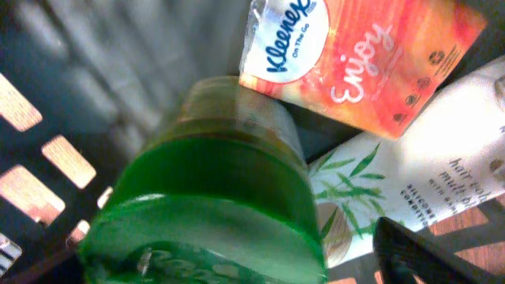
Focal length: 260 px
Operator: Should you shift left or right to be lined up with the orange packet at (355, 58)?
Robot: Right.
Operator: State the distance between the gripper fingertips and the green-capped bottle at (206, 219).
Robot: 4.3cm.
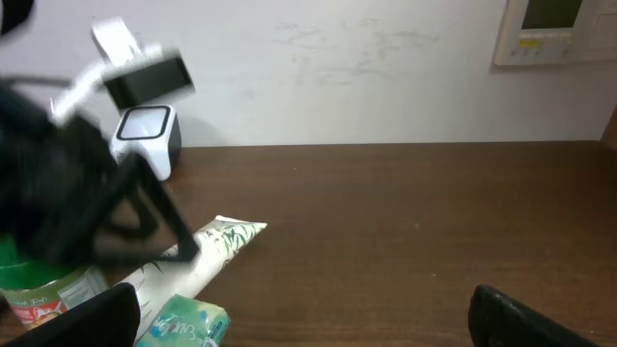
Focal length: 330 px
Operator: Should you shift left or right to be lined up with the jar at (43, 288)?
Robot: Left.
